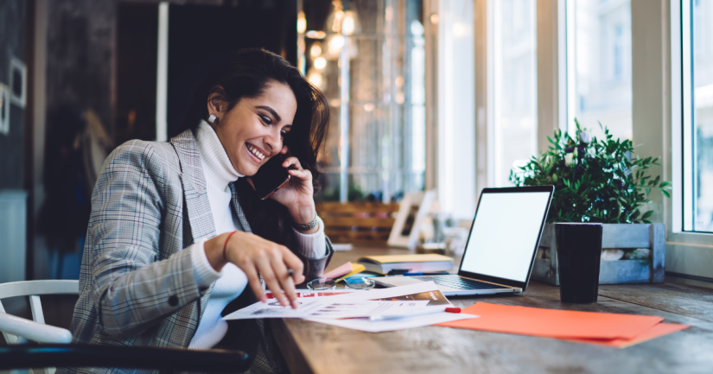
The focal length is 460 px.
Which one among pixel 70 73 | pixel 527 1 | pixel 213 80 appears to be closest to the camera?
pixel 213 80

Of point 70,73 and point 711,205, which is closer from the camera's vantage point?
point 711,205

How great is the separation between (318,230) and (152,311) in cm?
71

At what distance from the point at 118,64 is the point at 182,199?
2.65m

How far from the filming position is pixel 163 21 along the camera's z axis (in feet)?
10.6

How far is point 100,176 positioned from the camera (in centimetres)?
95

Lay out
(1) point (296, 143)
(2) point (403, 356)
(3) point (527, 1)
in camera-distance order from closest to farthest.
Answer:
(2) point (403, 356), (1) point (296, 143), (3) point (527, 1)

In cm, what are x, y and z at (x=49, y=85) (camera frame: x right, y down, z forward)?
(-209, -70, 317)

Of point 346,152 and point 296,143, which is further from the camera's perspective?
point 346,152

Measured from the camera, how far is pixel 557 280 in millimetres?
1095

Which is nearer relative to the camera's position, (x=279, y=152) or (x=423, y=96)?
(x=279, y=152)

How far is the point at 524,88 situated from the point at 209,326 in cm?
154

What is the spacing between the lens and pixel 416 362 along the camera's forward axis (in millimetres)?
532

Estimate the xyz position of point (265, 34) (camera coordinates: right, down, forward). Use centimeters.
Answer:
(-66, -110, 337)

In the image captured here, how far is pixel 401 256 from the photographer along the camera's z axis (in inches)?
58.5

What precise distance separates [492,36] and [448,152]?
2.80 feet

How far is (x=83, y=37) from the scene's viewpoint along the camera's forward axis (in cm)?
320

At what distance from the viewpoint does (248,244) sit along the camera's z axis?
0.72m

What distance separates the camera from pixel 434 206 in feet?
7.39

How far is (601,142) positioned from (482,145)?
3.60 ft

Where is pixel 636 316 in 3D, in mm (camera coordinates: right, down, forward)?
(439, 203, 729)

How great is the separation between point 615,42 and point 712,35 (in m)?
0.31

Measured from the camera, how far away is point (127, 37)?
3195 mm
